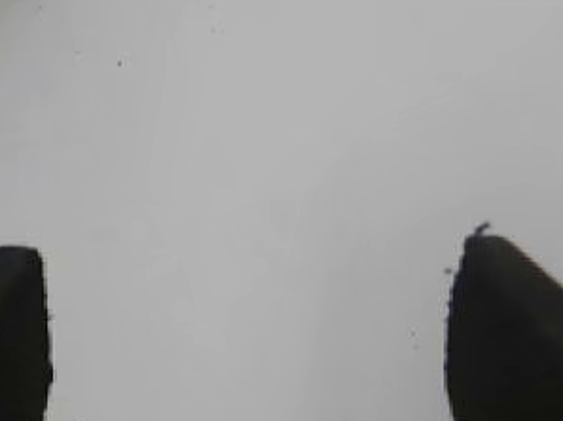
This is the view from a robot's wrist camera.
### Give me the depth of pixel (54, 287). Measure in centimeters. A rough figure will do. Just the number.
37

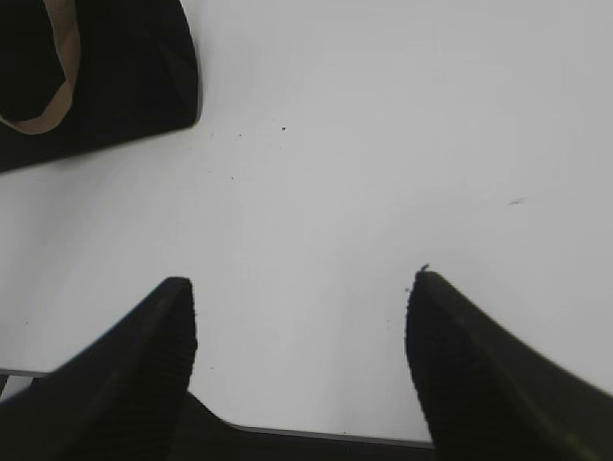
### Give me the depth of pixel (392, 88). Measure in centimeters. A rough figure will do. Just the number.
45

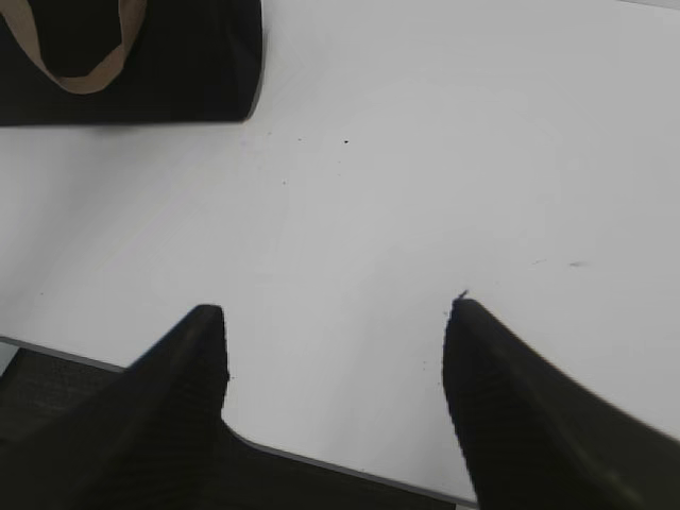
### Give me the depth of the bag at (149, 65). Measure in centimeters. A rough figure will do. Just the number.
45

